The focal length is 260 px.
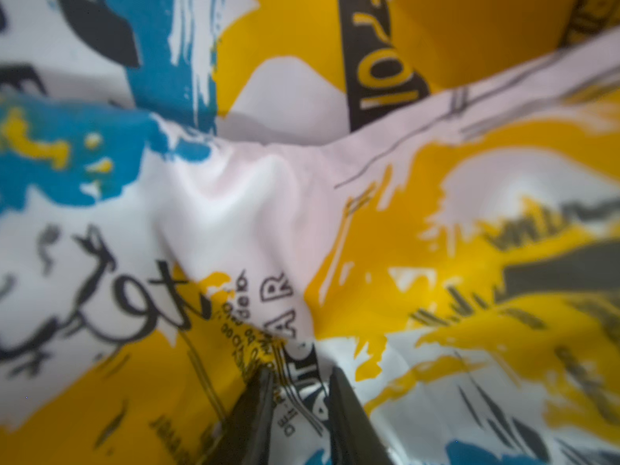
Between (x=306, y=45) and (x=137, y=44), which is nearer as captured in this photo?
(x=137, y=44)

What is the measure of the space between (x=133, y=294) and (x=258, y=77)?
6.7 centimetres

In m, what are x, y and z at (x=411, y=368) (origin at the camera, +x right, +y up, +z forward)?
(0.037, -0.047, 0.098)

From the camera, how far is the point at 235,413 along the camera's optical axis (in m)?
0.071

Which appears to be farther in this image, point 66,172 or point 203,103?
point 203,103

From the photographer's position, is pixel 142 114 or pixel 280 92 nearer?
pixel 142 114

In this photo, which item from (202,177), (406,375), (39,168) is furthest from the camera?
(406,375)

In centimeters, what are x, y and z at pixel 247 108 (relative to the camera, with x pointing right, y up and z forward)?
(-2.0, 3.7, 8.3)

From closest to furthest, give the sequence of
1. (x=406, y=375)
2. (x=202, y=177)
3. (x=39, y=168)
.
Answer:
1. (x=39, y=168)
2. (x=202, y=177)
3. (x=406, y=375)

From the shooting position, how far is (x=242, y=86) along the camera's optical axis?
81mm

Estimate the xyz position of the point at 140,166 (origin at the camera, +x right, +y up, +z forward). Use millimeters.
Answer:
(-39, 14, 60)

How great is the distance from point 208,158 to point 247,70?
0.030 metres

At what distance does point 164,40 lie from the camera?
0.064 meters

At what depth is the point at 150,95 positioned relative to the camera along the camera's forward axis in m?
0.064

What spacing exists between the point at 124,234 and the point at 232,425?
0.053m

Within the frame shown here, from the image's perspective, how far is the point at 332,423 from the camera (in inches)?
3.40

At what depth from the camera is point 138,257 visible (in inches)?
2.41

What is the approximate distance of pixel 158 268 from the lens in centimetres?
6.5

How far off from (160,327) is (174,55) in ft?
0.212

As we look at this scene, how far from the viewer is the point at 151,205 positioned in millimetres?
63

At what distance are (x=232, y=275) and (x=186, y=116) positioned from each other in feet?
0.145

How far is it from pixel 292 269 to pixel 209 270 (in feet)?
0.084

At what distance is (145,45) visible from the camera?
0.061 meters
